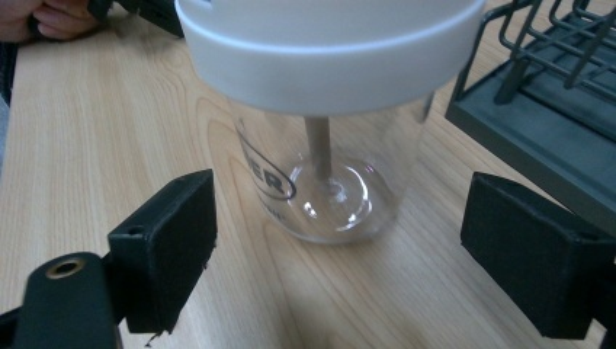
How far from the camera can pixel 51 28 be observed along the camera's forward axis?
279 mm

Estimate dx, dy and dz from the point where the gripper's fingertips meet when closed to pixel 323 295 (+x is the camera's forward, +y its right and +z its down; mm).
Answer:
(20, -2, 44)

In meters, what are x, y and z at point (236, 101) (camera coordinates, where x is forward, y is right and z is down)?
(0.079, -0.018, -0.018)

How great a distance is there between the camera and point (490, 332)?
0.119m

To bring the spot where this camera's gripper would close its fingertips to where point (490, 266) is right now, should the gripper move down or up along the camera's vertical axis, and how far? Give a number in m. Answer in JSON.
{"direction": "down", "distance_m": 0.018}

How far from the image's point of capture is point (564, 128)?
15.9 centimetres

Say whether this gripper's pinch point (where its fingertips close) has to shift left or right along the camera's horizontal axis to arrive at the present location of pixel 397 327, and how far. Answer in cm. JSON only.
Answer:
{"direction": "right", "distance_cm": 2.6}

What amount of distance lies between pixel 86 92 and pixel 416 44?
0.862 feet

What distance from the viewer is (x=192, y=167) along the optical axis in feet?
0.601

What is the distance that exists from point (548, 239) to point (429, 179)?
0.102m

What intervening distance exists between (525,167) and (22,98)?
1.131 ft

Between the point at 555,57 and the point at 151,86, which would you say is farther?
the point at 151,86

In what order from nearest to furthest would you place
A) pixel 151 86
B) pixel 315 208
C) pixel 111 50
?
pixel 315 208
pixel 151 86
pixel 111 50

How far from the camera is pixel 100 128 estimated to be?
0.212 meters

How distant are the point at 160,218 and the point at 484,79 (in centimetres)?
19.3

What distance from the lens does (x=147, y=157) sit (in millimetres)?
191

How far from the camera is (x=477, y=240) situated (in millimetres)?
88

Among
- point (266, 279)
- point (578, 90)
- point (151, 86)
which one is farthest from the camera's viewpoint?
point (151, 86)

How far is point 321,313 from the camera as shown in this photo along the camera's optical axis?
5.02 inches

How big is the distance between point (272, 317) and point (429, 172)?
10.8cm

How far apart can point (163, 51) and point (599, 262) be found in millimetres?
305

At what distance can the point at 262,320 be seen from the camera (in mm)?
127

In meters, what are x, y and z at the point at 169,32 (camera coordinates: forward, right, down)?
(0.295, -0.130, -0.133)

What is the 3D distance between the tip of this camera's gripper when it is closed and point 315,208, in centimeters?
0.9

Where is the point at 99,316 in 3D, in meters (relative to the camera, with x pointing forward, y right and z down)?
(0.050, -0.033, 0.022)

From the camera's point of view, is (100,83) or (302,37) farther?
(100,83)
